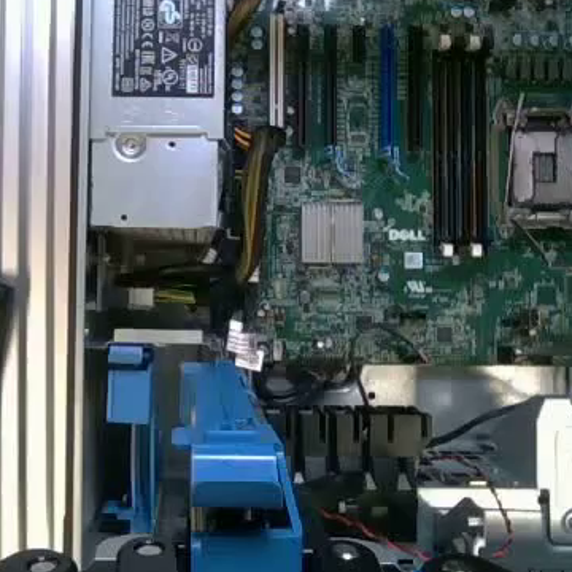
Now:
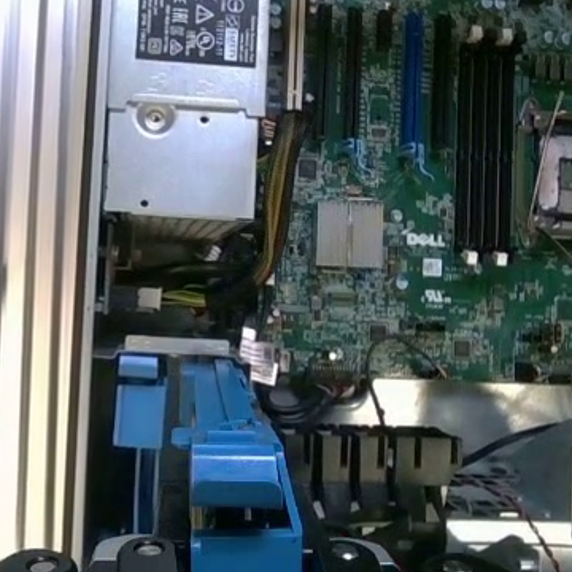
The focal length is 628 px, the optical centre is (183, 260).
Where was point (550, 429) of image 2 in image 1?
[520, 406]
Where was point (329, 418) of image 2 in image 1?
[318, 401]
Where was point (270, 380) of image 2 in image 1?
[257, 366]
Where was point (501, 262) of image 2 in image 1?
[476, 253]
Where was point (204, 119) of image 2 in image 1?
[171, 144]
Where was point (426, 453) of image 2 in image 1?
[398, 428]
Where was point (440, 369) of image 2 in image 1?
[422, 354]
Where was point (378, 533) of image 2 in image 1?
[354, 502]
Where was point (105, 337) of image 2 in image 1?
[104, 332]
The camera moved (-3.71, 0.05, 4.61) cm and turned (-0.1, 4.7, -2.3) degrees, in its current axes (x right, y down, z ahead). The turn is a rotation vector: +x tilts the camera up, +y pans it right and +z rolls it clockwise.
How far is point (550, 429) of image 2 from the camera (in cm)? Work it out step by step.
In image 1: (520, 406)
Lens distortion: small
With the camera's turn undone = (520, 406) rotated by (0.1, -4.7, 2.3) degrees = (450, 411)
Shift in x = 450 - 550 = -100 px
Pixels from centre = 450 - 183 = 267 px
Depth = (focal length · move right - pixels from centre · move ahead) / shift = (628 · (-3.71) - 267 · 4.61) / (-100) = (-2329.88 - 1230.87) / (-100) = -3560.75 / (-100) = 35.6 cm
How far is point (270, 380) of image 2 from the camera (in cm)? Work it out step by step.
In image 1: (257, 366)
Lens distortion: small
With the camera's turn undone = (257, 366) rotated by (0.1, -4.7, 2.3) degrees = (201, 366)
Shift in x = 201 - 270 = -69 px
Pixels from centre = 201 - 183 = 18 px
Depth = (focal length · move right - pixels from centre · move ahead) / shift = (628 · (-3.71) - 18 · 4.61) / (-69) = (-2329.88 - 82.98) / (-69) = -2412.86 / (-69) = 35.0 cm
